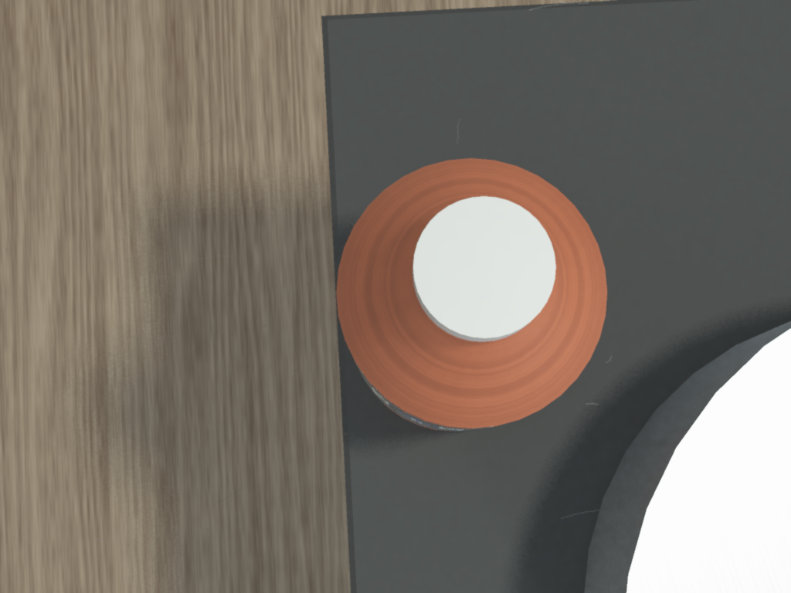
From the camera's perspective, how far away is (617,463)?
1.793ft

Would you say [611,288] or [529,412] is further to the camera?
[611,288]

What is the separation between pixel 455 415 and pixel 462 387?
14 mm

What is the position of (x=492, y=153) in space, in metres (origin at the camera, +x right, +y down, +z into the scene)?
(0.032, -0.047, 0.555)

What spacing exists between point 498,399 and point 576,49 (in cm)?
19.4

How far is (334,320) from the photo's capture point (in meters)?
1.31

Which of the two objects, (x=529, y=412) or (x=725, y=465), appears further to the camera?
(x=725, y=465)

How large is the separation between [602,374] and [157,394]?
0.80 m

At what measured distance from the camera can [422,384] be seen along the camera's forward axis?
1.306ft

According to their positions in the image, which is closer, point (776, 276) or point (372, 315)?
point (372, 315)

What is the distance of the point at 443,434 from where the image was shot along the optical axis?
1.796 ft

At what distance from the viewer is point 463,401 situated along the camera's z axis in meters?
0.40

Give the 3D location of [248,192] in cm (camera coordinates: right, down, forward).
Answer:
(-11.6, -8.2, 132.4)

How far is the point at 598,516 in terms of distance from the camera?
1.781 ft

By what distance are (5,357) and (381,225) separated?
962 millimetres

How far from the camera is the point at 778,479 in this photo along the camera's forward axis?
541mm

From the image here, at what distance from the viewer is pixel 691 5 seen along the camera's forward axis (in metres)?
0.56
